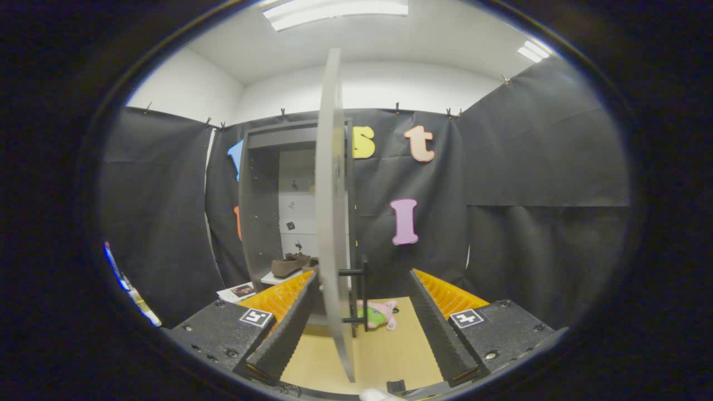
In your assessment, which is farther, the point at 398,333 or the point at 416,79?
the point at 416,79

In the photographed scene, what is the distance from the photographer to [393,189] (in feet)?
3.521

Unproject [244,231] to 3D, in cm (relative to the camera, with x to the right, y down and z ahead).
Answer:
(-42.3, 12.2, 53.7)

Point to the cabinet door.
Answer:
[333, 223]

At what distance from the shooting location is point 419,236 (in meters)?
1.045

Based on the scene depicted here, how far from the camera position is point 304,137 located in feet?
1.852

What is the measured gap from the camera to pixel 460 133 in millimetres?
1075

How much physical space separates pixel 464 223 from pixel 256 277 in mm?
1201

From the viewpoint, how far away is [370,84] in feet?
3.816

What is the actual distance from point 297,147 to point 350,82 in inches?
41.79

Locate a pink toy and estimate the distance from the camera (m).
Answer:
[381, 313], 0.680 m

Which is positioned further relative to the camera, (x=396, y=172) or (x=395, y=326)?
(x=396, y=172)

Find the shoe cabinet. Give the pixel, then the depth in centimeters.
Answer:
[259,206], 65.7 centimeters

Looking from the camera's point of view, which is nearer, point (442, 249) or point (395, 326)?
point (395, 326)

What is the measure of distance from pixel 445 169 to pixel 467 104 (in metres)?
0.805

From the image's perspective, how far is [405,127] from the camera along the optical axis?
1.112m

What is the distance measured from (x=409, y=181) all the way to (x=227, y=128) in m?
1.513

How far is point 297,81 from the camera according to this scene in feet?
3.932

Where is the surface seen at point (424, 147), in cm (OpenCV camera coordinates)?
(41.4, -41.6, 109.3)

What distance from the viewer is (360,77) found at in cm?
117.7

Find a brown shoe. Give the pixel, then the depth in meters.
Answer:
(291, 265), 0.651 meters
